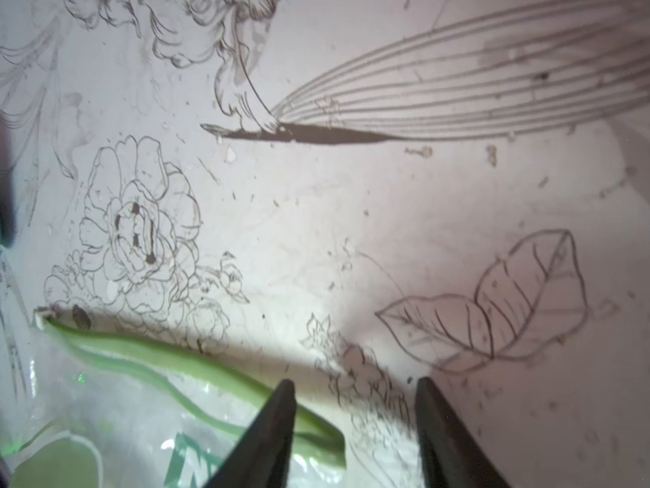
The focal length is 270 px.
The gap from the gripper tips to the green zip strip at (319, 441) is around 0.03 m.
